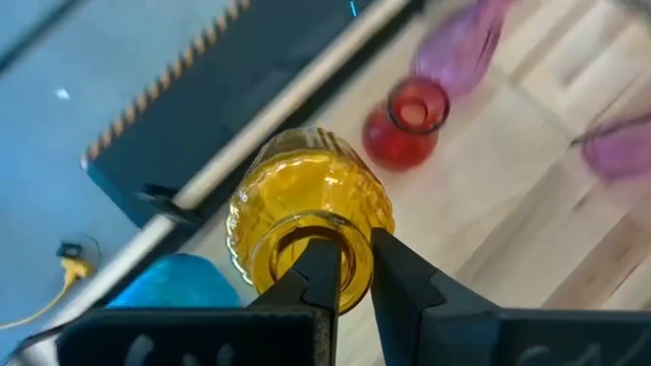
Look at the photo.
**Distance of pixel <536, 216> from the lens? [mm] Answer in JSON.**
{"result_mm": 359}

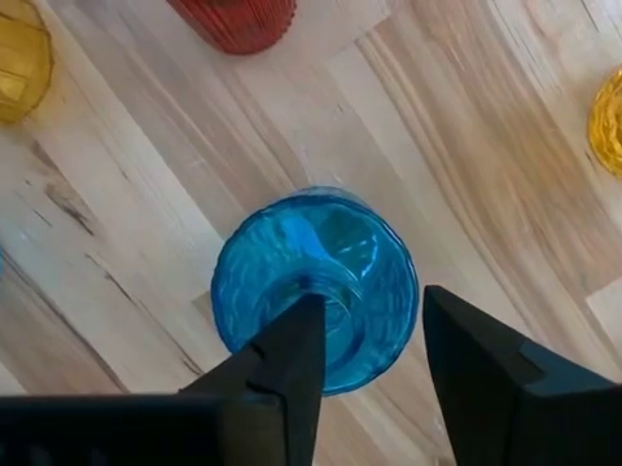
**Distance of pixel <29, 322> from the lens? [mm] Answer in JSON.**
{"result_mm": 222}

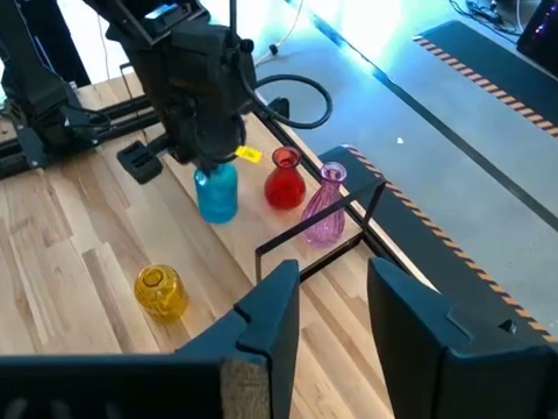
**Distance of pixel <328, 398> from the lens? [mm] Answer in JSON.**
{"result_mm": 509}

